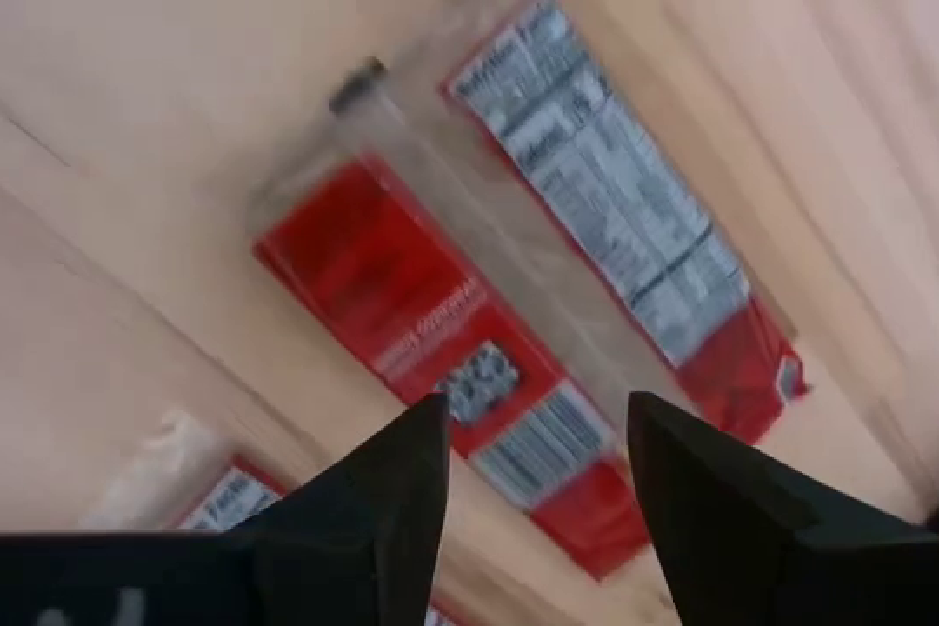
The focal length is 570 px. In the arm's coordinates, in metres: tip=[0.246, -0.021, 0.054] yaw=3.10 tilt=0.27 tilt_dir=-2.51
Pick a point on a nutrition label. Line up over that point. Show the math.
Nutrition label: at (543, 101)
Going straight down, the gripper lands at: (490, 347)
Offset right in the image ≈ 0.014 m
Offset up in the image ≈ 0.067 m
Image right, in the arm's axes = (cos(yaw), sin(yaw)) = (cos(3.10), sin(3.10)) = (-0.999, 0.042)
Image up, in the arm's axes = (-sin(yaw), cos(yaw)) = (-0.042, -0.999)
Move = offset right × image right + offset up × image up = 0.014 × (-0.999, 0.042) + 0.067 × (-0.042, -0.999) = (-0.017, -0.066) m
Goal = tip + move = (0.246, -0.021) + (-0.017, -0.066) = (0.229, -0.087) m
Length of the move = √((-0.017)² + (-0.066)²) = 0.068 m
Already lined up (within 0.02 m)? 0.068 ≥ 0.02, so no
